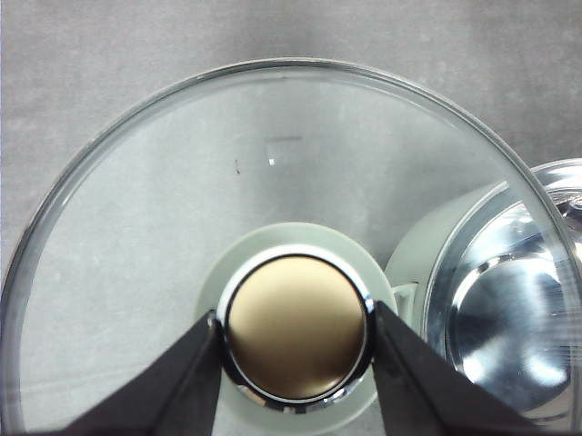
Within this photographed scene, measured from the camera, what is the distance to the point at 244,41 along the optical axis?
1.422ft

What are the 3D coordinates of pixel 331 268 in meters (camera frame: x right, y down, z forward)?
(0.008, 0.015, 0.117)

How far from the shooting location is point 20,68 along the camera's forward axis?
1.379ft

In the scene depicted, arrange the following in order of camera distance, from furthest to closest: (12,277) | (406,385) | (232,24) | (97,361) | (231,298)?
1. (232,24)
2. (97,361)
3. (12,277)
4. (231,298)
5. (406,385)

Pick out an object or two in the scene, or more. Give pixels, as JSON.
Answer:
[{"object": "glass lid", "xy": [137, 227]}]

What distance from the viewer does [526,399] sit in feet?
1.114

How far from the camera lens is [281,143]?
41.5 cm

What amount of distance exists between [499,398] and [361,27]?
1.230ft

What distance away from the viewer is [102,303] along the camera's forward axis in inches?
14.86

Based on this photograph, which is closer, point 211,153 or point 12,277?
point 12,277

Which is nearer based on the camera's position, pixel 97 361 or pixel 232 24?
pixel 97 361

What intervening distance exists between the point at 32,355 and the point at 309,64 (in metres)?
0.356

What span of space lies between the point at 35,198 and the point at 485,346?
42.6 centimetres

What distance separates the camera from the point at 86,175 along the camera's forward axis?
17.9 centimetres

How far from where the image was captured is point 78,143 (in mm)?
406

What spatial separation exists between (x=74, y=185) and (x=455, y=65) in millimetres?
389

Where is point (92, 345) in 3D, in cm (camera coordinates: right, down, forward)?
(-18.8, 11.5, 37.0)

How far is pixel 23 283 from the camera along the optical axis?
170 mm
